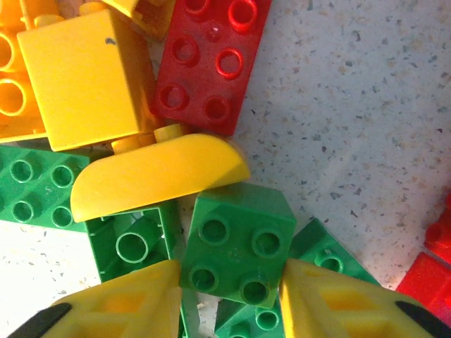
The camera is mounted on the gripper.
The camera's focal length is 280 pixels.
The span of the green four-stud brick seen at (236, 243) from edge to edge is 3.1 centimeters.
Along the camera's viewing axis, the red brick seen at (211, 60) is 9.3 centimeters out.
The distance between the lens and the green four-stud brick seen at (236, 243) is 8.5 centimeters.
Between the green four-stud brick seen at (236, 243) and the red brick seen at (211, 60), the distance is 6.1 centimeters.
